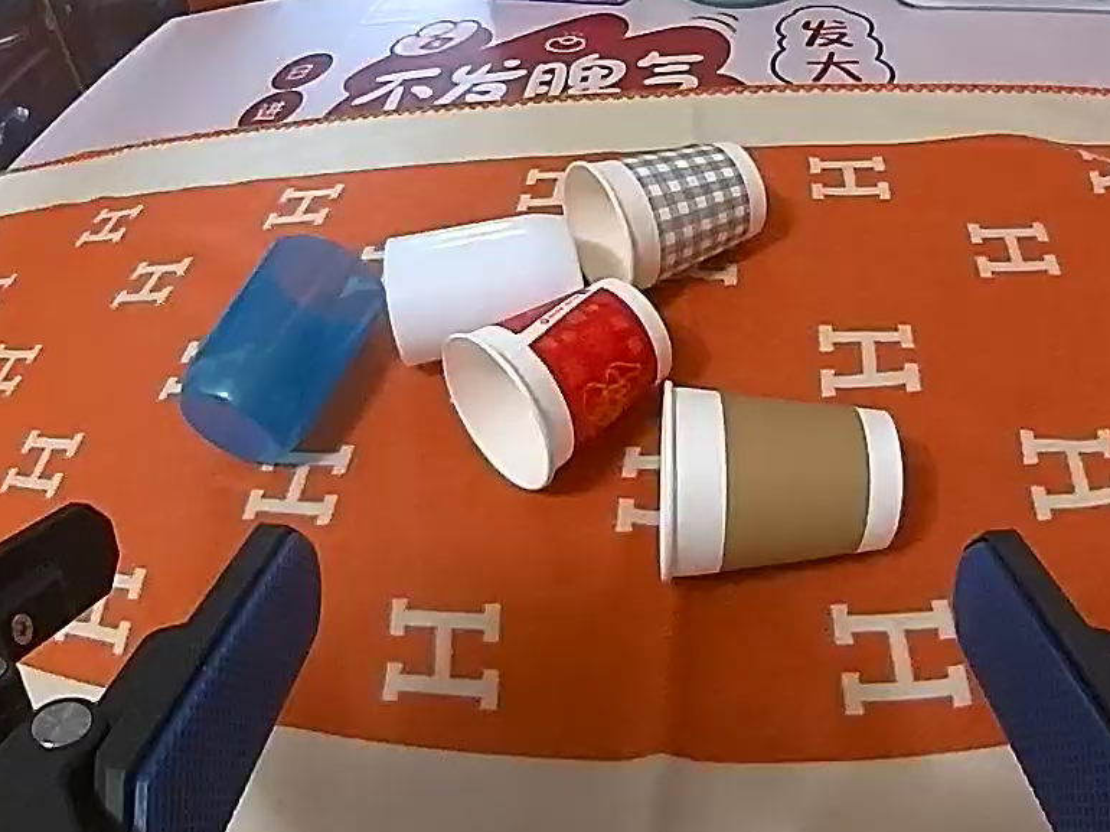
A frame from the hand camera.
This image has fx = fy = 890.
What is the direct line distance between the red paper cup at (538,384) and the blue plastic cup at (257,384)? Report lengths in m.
0.142 m
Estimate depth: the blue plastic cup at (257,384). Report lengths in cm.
38.1 cm
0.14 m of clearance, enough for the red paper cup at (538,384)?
yes
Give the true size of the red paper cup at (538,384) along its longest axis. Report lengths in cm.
9.9 cm
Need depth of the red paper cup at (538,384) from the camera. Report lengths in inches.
13.5 in
